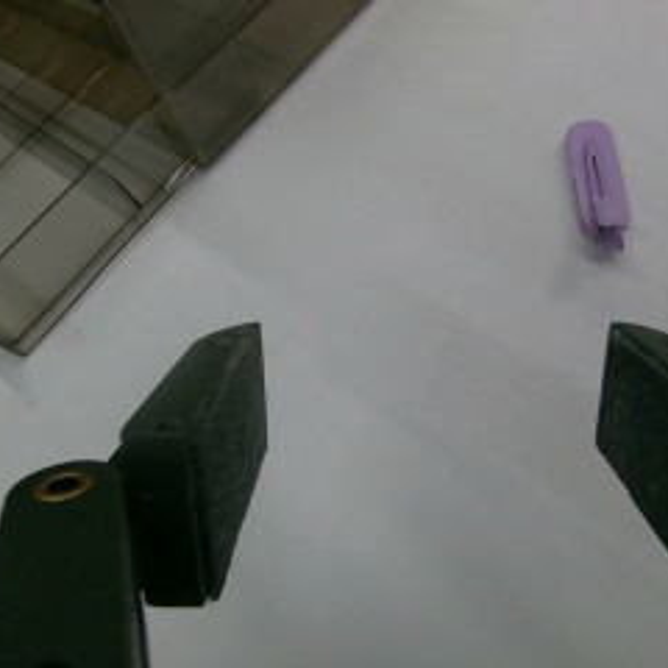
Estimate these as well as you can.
grip width for the small purple clip: 1.6 centimeters
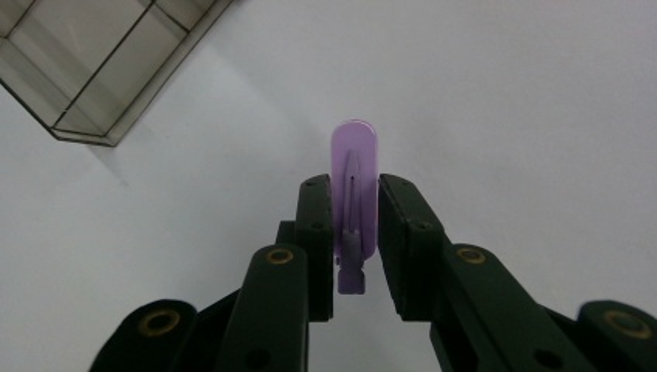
grip width for the small flat purple plastic clip: 1.2 centimeters
